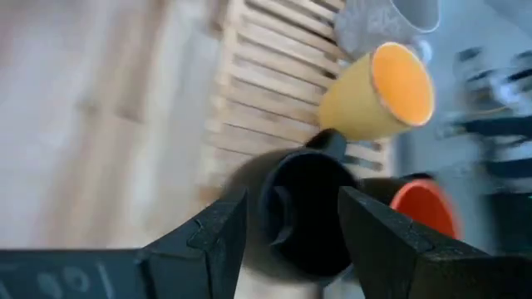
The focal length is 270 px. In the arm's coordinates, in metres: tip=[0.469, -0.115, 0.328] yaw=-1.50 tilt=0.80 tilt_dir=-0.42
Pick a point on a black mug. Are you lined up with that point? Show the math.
Black mug: pixel (303, 207)
Spot straight below the gripper: (176, 228)
Offset right in the picture ≈ 0.074 m
Offset up in the picture ≈ 0.011 m
Picture right, in the arm's axes = (cos(yaw), sin(yaw)) = (cos(-1.50), sin(-1.50)) = (0.071, -0.997)
Picture up, in the arm's axes = (-sin(yaw), cos(yaw)) = (0.997, 0.071)
Move = offset right · picture right + offset up · picture up = 0.074 · (0.071, -0.997) + 0.011 · (0.997, 0.071) = (0.016, -0.073) m
New position = tip + move = (0.469, -0.115) + (0.016, -0.073) = (0.485, -0.188) m
Length of the move = √(0.016² + (-0.073)²) = 0.075 m
Lined up (within 0.02 m)? 0.075 ≥ 0.02, so no
